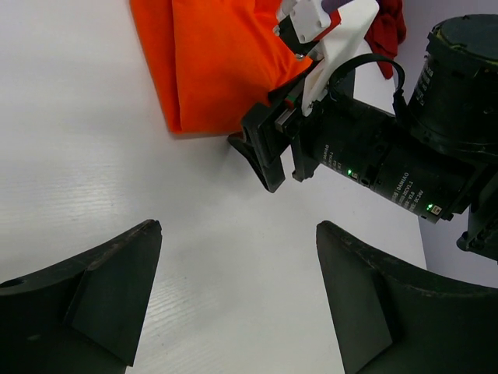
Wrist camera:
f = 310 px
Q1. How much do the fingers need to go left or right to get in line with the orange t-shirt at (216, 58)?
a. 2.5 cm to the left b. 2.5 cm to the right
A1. a

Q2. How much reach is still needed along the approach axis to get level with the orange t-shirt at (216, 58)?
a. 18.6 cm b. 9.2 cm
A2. a

